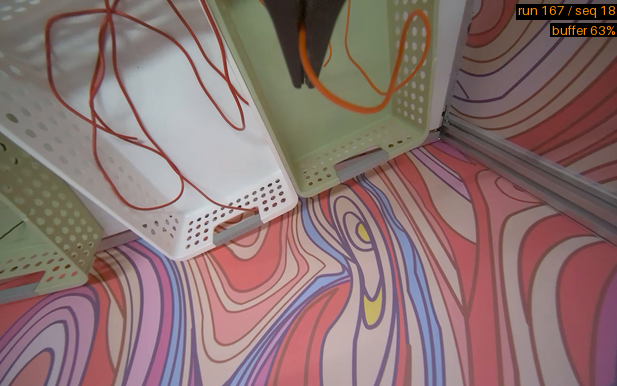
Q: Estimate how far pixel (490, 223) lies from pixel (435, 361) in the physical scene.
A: 20.3 centimetres
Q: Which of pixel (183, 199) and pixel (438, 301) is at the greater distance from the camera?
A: pixel (183, 199)
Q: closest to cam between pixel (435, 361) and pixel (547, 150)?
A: pixel (435, 361)
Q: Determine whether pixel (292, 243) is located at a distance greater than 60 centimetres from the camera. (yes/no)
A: no
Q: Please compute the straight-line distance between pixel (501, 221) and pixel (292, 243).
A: 30.9 centimetres
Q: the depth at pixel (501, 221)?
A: 31.1 centimetres
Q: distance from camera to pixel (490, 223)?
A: 31.2 centimetres
